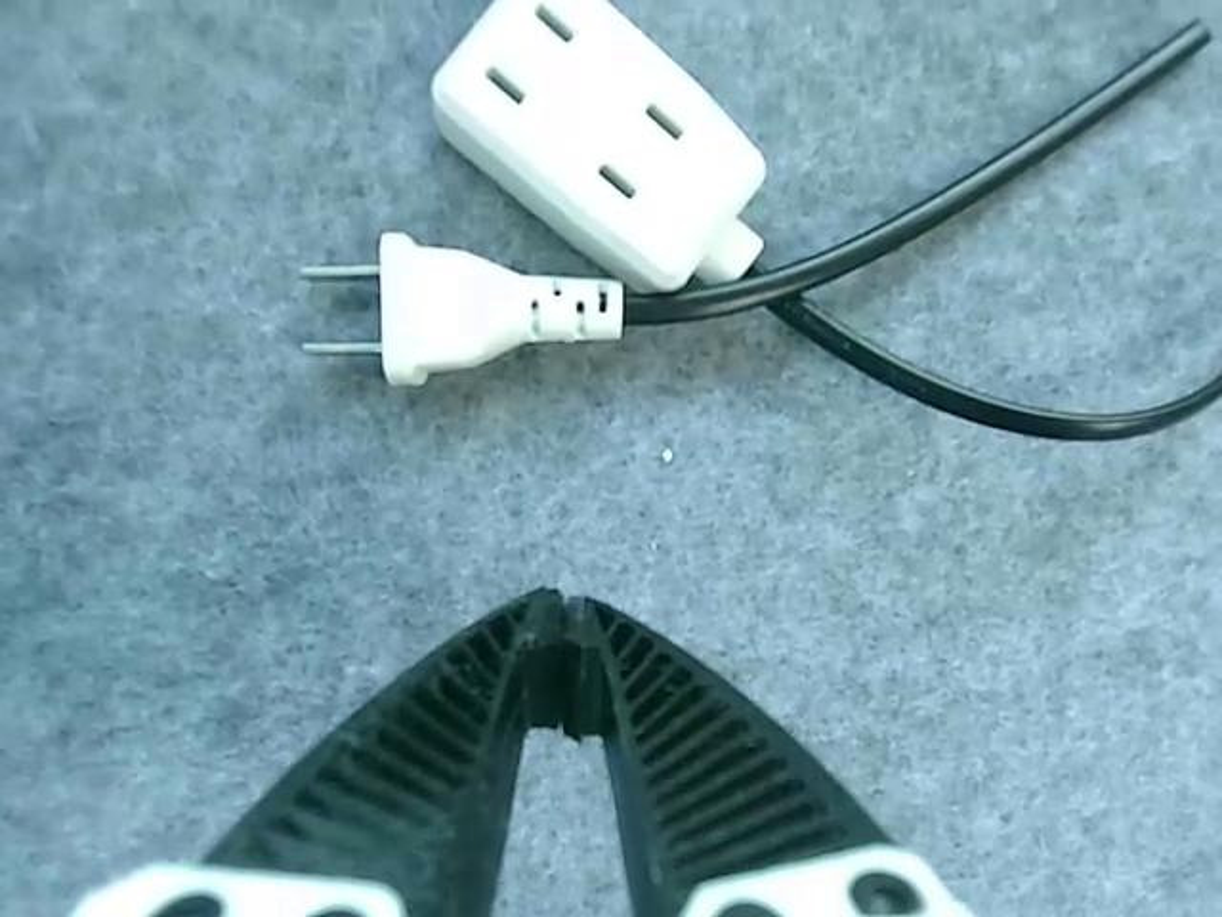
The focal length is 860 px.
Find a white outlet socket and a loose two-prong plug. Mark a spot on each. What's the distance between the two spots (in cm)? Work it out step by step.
White outlet socket: pixel (596, 138), depth ≈ 13.4 cm
Loose two-prong plug: pixel (455, 318), depth ≈ 13.8 cm
Offset across the image ≈ 3.5 cm
Depth offset = 13.8 - 13.4 = 0.4 cm
Total distance = √(offset across the image² + depth offset²) = √(3.5² + 0.4²) = 3.5 cm
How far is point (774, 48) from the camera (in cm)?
15.9
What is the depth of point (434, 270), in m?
0.14
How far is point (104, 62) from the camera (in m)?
0.14
